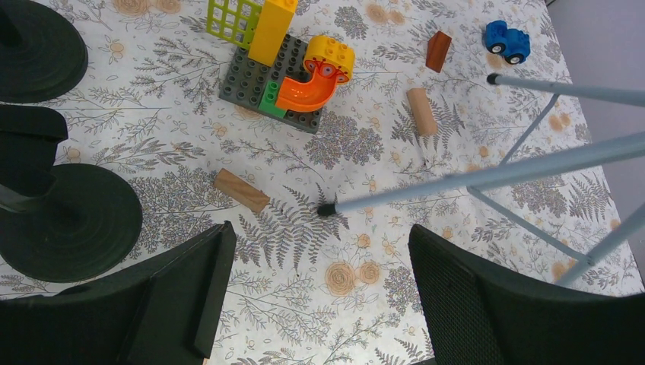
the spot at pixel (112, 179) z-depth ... 31.6cm
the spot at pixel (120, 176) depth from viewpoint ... 32.6cm
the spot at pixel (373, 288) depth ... 40.4cm
